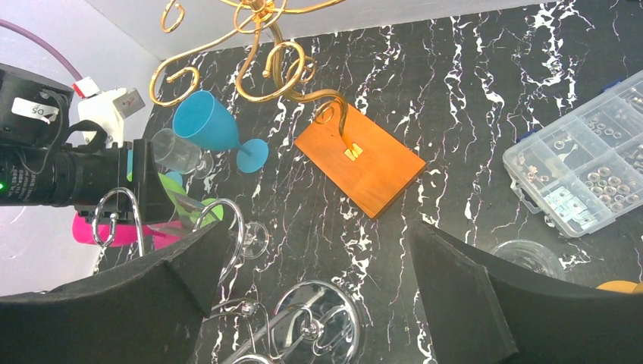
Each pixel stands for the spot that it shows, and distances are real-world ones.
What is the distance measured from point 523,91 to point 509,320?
0.54 m

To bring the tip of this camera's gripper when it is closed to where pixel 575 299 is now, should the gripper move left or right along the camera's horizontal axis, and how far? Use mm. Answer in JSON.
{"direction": "right", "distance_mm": 43}

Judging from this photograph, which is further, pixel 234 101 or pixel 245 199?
pixel 234 101

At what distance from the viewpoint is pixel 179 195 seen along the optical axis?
1.792 ft

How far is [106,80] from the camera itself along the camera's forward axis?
79.6cm

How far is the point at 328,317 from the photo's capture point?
0.48 metres

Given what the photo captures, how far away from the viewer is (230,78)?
76.4 cm

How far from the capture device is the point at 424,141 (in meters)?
0.53

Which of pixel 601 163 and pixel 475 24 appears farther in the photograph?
pixel 475 24

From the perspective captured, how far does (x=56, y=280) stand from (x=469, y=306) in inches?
35.95

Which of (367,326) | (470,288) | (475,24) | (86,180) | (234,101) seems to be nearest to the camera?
(470,288)

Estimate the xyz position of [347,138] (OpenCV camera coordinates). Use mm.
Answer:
(40, -74, 517)

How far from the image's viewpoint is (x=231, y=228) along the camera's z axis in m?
0.62

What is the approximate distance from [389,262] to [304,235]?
15.1 centimetres

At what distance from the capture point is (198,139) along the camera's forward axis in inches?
20.17

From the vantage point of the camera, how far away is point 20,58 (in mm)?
644

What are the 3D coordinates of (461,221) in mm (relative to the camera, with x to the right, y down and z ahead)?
(201, 52, 474)

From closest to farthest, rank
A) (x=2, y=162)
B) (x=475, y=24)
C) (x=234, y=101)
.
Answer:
(x=2, y=162), (x=475, y=24), (x=234, y=101)

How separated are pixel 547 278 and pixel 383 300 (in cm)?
42.7

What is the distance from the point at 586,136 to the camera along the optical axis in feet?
1.36

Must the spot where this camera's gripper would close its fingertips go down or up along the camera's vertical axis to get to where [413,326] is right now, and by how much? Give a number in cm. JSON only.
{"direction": "down", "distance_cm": 17.6}

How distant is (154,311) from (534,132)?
21.11 inches

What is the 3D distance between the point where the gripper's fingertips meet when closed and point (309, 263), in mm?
407

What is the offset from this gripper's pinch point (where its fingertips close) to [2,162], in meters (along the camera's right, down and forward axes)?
(-0.263, -0.038, 0.120)

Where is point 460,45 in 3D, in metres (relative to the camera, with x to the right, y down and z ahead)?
(0.241, -0.244, 0.567)

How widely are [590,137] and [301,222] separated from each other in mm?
427

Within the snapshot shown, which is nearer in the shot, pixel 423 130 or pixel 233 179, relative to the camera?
pixel 423 130
